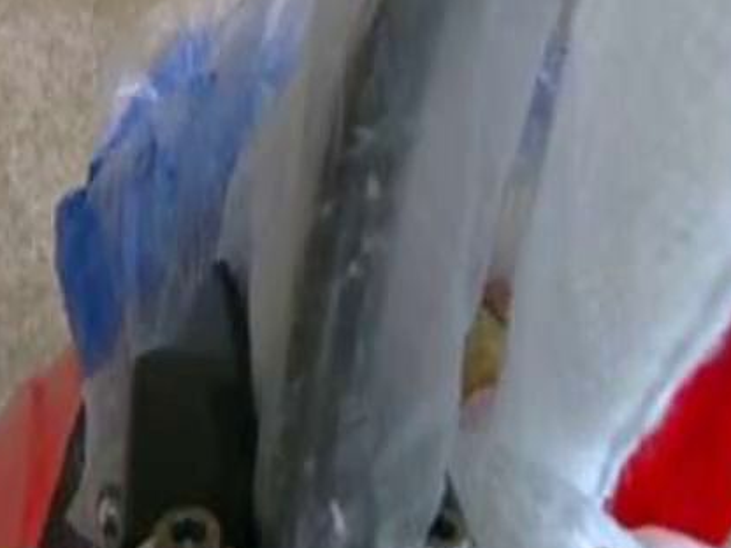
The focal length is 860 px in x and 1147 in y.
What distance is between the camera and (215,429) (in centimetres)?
10.4

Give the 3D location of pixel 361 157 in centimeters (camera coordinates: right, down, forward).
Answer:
(-0.1, -0.9, 8.8)

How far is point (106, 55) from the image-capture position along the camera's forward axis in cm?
51.3

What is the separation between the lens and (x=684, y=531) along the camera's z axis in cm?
19.9

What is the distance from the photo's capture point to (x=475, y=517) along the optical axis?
0.349ft

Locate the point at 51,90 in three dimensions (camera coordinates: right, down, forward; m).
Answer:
(-0.180, -0.081, 0.476)

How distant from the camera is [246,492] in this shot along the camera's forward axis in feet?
0.329

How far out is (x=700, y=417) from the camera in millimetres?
195

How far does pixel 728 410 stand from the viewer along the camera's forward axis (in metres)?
0.196

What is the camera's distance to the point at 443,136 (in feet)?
0.299

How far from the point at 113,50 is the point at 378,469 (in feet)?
1.536

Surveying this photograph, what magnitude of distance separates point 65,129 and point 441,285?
42.3 cm

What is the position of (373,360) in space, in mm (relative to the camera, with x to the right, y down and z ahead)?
(0, 7, 91)

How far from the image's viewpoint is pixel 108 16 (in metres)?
0.526
